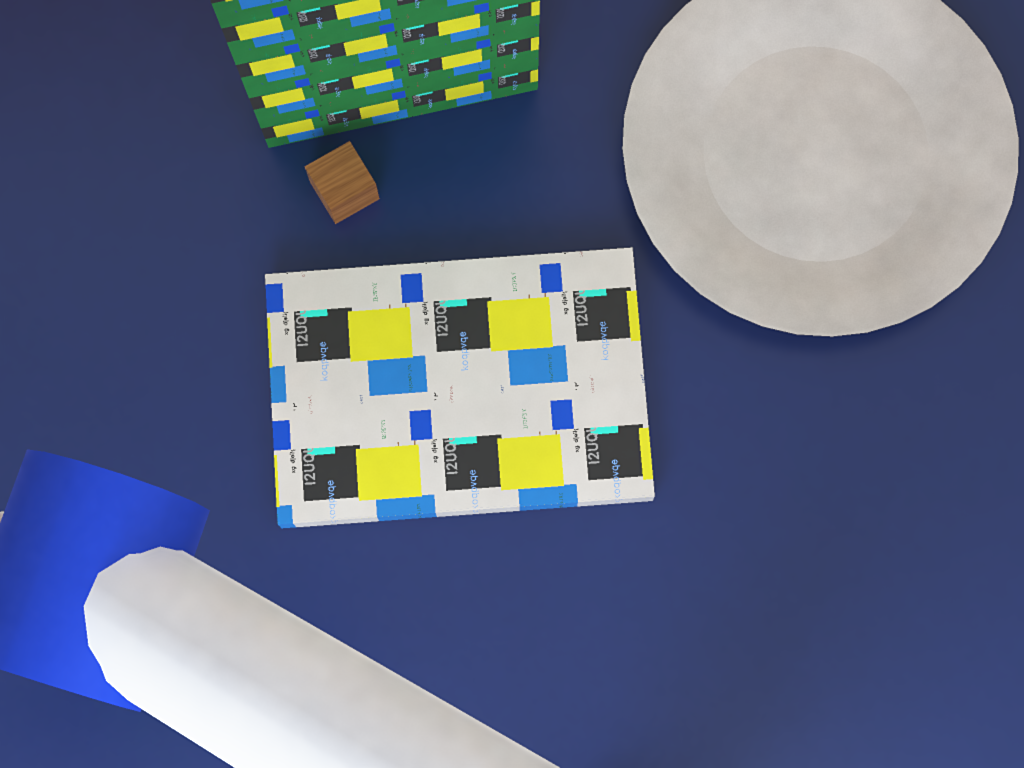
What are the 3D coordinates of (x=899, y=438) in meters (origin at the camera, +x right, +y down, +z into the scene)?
(0.257, 0.036, 1.304)

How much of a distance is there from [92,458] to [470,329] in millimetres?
265

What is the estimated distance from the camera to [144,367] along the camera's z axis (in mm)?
1317

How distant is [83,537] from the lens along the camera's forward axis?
34.14 inches

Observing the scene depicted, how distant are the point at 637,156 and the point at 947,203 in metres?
0.212

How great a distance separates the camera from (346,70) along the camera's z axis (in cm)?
124.1

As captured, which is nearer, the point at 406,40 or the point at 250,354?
the point at 406,40

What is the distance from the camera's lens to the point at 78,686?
0.860 meters

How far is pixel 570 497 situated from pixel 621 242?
18.2cm

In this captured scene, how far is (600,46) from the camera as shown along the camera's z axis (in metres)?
1.361

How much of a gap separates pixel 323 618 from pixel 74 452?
0.657 feet

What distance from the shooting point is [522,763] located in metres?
0.790

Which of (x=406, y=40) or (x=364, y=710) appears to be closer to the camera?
(x=364, y=710)

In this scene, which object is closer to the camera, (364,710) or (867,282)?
(364,710)

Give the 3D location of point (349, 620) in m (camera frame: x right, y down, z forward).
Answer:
(-0.106, 0.154, 1.282)

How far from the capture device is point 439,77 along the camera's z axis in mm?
1289

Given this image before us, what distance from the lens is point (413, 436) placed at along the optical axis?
4.216 feet

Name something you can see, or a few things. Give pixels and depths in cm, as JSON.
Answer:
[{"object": "book", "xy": [457, 388], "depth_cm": 129.1}, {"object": "cube", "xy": [342, 182], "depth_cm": 130.6}]
